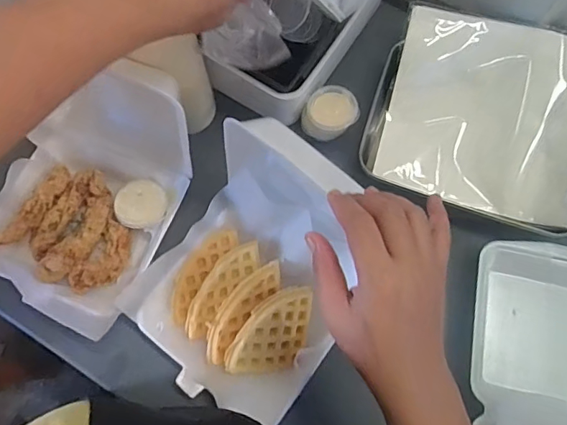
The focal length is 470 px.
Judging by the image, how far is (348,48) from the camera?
0.598 metres

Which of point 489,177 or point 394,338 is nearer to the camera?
point 394,338

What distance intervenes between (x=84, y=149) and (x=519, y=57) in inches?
20.82

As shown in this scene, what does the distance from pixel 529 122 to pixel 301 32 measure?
288 mm

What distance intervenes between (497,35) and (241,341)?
459 mm

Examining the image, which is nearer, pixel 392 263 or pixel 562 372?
pixel 392 263

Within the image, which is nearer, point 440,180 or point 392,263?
point 392,263

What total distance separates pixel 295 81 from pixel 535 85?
0.947 ft

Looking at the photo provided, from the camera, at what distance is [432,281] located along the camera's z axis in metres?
0.314

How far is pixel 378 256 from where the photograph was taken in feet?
1.003

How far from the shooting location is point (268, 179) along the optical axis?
0.506 metres

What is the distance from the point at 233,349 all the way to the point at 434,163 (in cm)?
31.0

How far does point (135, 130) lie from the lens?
0.563m

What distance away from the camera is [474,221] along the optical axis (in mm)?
511

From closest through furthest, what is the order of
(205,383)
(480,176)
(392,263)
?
1. (392,263)
2. (205,383)
3. (480,176)

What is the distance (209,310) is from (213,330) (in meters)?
0.022

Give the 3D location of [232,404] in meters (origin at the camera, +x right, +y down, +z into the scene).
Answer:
(-0.049, 0.185, 0.486)

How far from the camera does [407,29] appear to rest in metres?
0.557

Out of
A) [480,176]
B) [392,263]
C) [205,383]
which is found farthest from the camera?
[480,176]

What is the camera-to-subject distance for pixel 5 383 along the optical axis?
43.17 inches

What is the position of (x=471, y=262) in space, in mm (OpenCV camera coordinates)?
(205, 53, 511)

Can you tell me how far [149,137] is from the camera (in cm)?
56.7

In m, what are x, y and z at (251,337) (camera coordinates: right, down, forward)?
(-0.031, 0.121, 0.481)
